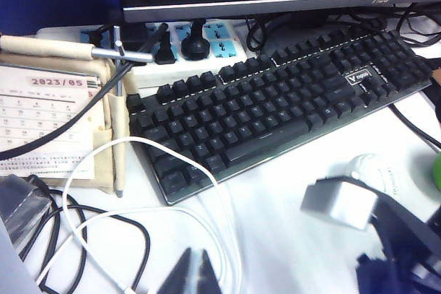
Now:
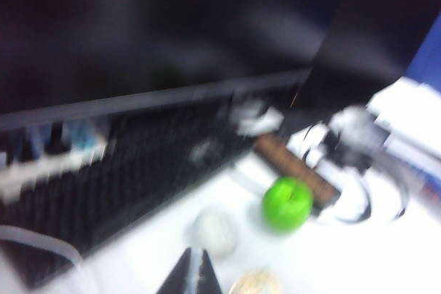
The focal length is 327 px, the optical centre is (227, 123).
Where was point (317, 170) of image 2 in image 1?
out of view
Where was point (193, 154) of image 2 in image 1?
[348, 86]
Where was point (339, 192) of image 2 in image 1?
out of view
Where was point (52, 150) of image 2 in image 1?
[190, 54]
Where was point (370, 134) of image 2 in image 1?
out of view
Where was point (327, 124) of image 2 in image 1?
out of view
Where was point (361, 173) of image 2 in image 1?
out of view
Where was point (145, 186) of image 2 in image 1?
[289, 114]
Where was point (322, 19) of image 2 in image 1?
out of view
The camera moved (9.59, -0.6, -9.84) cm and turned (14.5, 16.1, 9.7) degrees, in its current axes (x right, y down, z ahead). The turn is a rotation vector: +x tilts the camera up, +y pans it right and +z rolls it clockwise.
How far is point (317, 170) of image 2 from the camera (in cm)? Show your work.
Same point in image 1: out of view, so can't triangulate
Depth ≈ 65.8 cm
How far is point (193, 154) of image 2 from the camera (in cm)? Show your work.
Same point in image 1: (348, 86)
Lens distortion: small
Without the rotation = (348, 86) rotated by (-14.5, -16.1, -9.7) degrees = (250, 158)
Parallax in x = 250 − 193 = 57 px
Pixels from centre = 250 − 227 = 23 px
Depth = (focal length × move right − pixels from centre × move ahead) / parallax = (327 × 9.59 − 23 × (-9.84)) / 57 = (3135.93 − (-226.32)) / 57 = 3362.25 / 57 = 59.0 cm
